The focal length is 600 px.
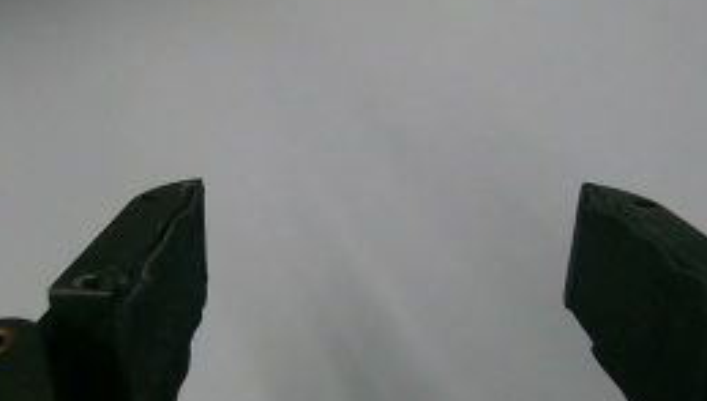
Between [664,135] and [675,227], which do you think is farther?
[664,135]

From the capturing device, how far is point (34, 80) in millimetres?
264

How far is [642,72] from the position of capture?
23.5 centimetres

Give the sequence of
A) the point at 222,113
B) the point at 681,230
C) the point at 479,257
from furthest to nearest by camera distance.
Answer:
the point at 222,113 > the point at 479,257 > the point at 681,230

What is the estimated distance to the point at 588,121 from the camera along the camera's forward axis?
0.731ft

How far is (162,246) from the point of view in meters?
0.080

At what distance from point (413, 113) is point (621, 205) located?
0.146 meters

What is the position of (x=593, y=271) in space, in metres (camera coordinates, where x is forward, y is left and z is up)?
(0.095, -0.038, -0.011)

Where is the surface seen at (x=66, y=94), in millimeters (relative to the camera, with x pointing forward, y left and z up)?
(257, 128, 47)

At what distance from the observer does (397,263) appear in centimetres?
19.5

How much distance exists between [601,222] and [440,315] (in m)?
0.097

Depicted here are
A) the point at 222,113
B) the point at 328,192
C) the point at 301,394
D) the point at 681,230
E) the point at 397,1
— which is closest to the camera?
the point at 681,230

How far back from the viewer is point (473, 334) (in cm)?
17.9

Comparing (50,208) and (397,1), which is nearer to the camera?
(50,208)

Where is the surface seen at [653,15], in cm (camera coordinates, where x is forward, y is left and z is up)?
(25.4, -12.8, 7.9)

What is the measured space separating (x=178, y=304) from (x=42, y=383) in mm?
27

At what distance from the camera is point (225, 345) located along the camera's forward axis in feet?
0.602

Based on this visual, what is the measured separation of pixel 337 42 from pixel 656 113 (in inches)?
5.16

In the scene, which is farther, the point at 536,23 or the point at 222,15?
the point at 222,15

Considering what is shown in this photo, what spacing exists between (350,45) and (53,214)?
14.0cm

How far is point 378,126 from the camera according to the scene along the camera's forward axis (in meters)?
0.230

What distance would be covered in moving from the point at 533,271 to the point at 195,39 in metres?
0.181

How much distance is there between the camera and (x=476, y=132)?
224mm
